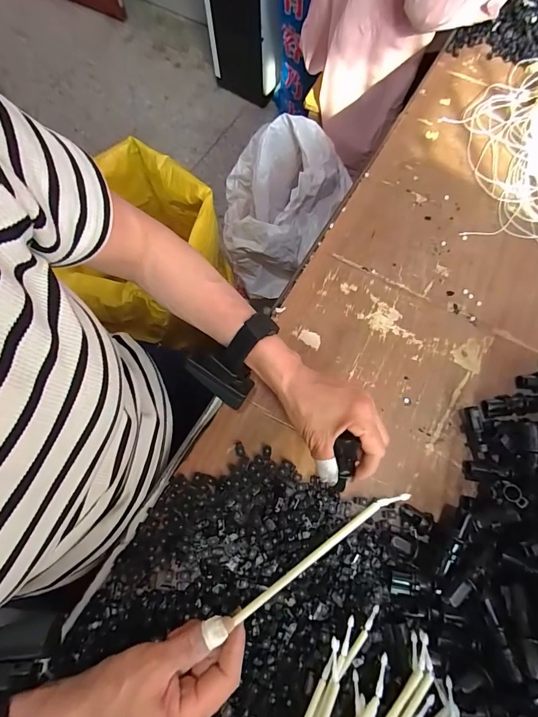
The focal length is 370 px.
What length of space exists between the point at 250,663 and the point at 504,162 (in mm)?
710

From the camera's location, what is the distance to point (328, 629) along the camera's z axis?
35.6 cm

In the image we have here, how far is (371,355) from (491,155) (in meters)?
0.377

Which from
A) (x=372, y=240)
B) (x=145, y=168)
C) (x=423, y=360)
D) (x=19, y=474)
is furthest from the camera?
(x=145, y=168)

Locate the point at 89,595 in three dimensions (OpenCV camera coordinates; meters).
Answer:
(-0.177, 0.235, 0.371)

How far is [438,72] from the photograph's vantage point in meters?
0.613

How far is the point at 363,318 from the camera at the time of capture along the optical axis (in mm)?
479

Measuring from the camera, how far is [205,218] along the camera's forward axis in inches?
25.57

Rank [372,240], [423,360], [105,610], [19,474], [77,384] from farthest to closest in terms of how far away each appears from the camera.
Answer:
1. [372,240]
2. [423,360]
3. [105,610]
4. [77,384]
5. [19,474]

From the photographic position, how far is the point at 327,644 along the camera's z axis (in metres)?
0.350

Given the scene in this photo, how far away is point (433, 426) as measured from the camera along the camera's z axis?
437 millimetres

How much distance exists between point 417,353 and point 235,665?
364mm

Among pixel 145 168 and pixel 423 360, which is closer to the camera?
pixel 423 360

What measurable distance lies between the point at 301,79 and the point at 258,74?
0.993ft

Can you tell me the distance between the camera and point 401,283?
494 mm

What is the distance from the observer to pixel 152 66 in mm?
1552

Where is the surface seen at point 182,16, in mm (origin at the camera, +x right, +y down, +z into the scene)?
(-355, -1409, 1539)

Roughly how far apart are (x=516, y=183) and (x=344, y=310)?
32.4cm

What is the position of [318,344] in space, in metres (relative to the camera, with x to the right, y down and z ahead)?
(0.062, -0.018, 0.468)

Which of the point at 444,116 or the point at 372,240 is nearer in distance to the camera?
the point at 372,240

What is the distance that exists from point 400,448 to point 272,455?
5.79 inches

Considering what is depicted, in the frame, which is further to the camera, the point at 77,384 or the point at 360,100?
the point at 360,100

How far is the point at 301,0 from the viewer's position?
968 millimetres
